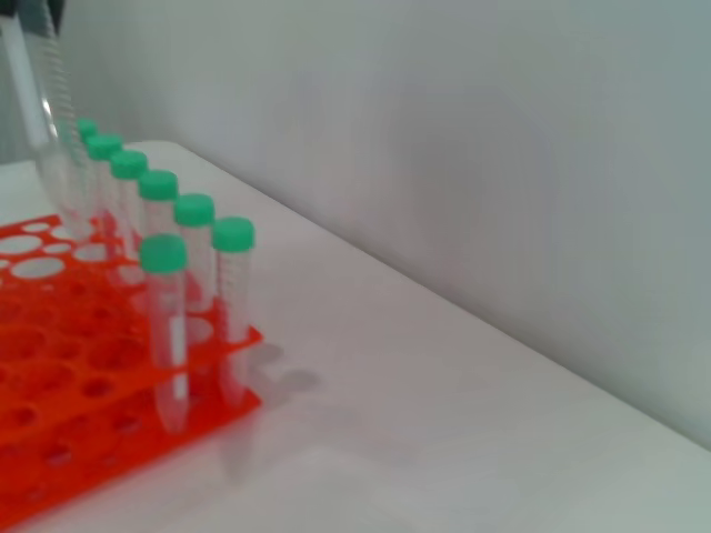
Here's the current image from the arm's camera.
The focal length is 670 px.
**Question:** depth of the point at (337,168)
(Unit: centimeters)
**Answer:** Estimated at 60.4 centimeters.

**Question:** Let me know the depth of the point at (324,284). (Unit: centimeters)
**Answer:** It's 53.9 centimeters away.

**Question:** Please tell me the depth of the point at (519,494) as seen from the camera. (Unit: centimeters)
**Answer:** Estimated at 36.8 centimeters.

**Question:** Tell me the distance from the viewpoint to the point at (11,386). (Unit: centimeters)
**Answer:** Maybe 32.0 centimeters.

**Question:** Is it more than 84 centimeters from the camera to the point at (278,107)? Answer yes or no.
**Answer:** no

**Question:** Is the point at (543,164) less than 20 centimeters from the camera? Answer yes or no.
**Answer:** no

